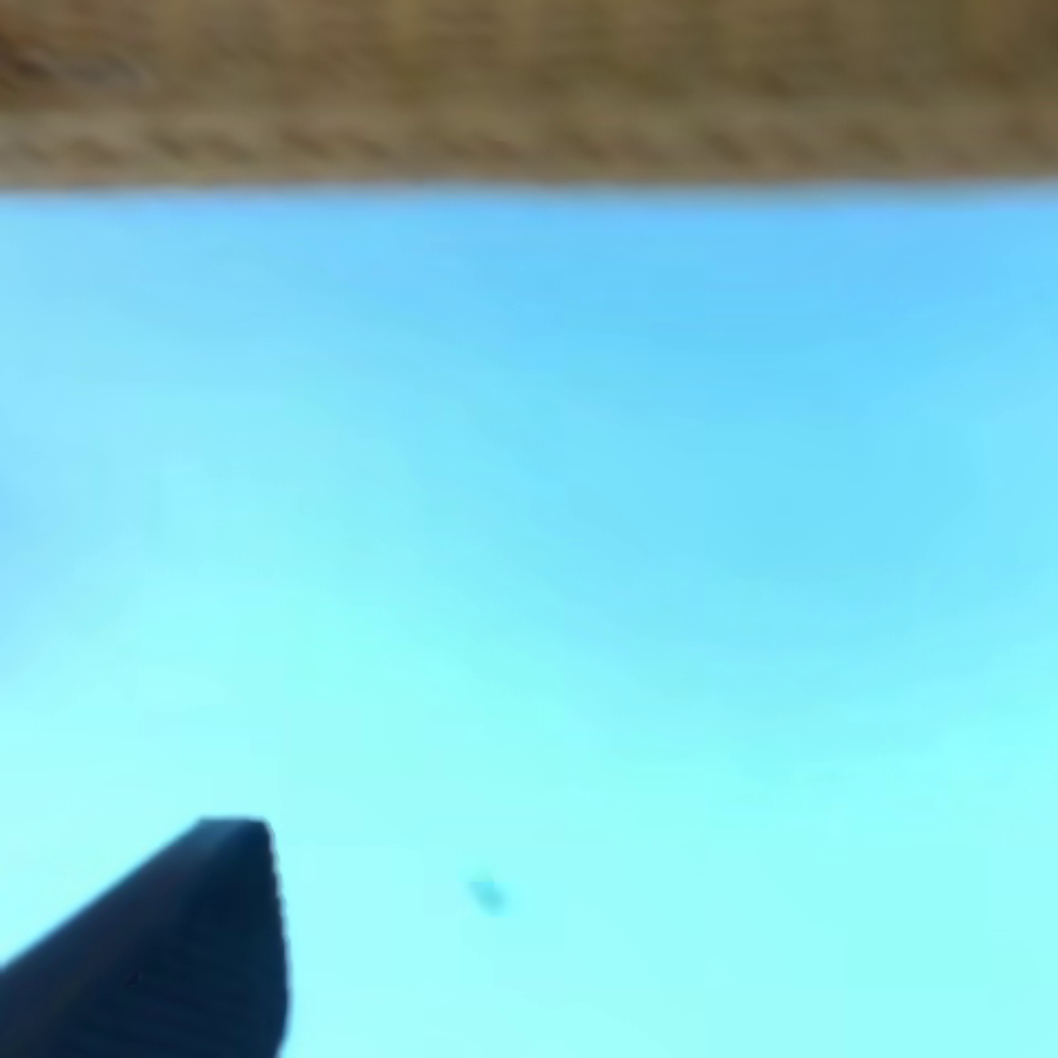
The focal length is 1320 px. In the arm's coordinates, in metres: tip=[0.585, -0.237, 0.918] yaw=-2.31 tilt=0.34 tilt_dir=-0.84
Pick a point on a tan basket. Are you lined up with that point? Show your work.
Tan basket: pixel (124, 93)
Where the gripper would land: (692, 618)
Gap right in the image: about -0.114 m
Gap up in the image: about 0.113 m
Image right, in the arm's axes = (cos(yaw), sin(yaw)) = (cos(-2.31), sin(-2.31)) = (-0.674, -0.739)
Image up, in the arm's axes = (-sin(yaw), cos(yaw)) = (0.739, -0.674)
Move = gap right * image right + gap up * image up = -0.114 * (-0.674, -0.739) + 0.113 * (0.739, -0.674) = (0.160, 0.008) m
Goal = tip + move = (0.585, -0.237) + (0.160, 0.008) = (0.745, -0.229) m
Length of the move = sqrt(0.160^2 + 0.008^2) = 0.160 m
Lined up (within 0.02 m)? 0.160 >= 0.02, so no
